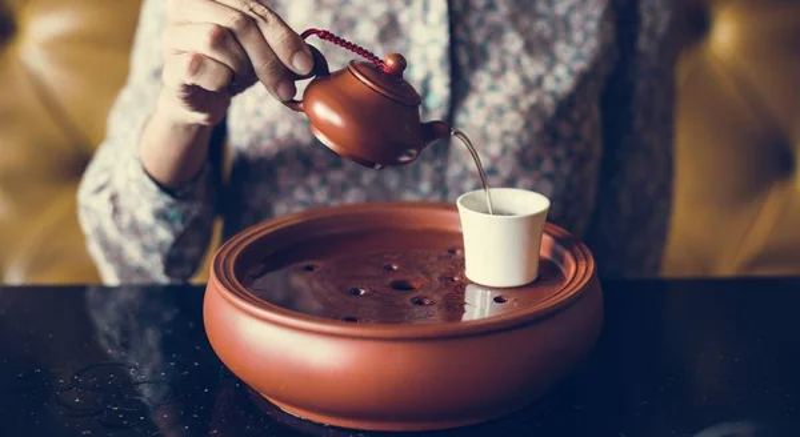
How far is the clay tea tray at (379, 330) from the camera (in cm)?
53.7
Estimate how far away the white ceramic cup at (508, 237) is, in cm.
60.7
